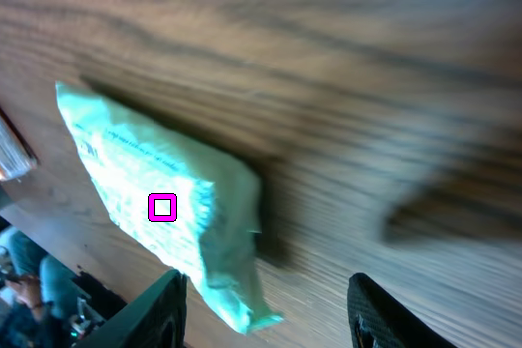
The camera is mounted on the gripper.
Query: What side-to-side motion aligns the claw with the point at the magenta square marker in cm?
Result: left: 4.0 cm
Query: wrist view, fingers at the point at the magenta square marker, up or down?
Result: up
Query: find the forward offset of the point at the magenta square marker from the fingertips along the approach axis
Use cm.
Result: 2.6 cm
